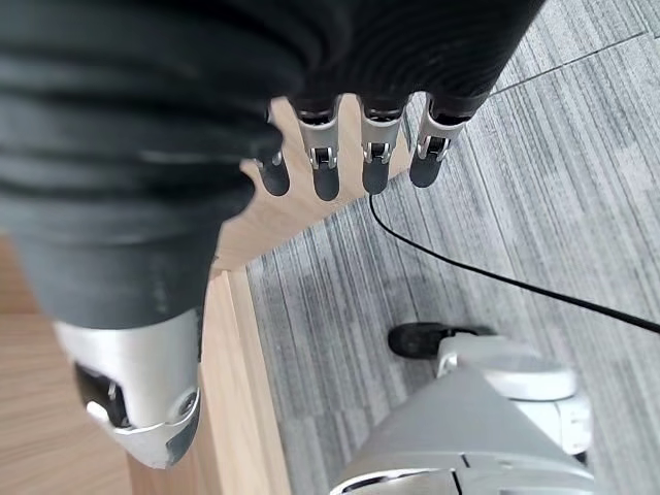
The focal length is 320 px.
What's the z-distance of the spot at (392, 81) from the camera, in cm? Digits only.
7.5
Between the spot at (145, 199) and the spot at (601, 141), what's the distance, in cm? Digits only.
70.8
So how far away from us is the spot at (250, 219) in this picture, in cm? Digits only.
51.3
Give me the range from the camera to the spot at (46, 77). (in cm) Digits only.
3.9
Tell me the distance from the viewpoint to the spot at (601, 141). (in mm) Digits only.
525
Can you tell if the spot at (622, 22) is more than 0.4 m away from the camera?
Yes
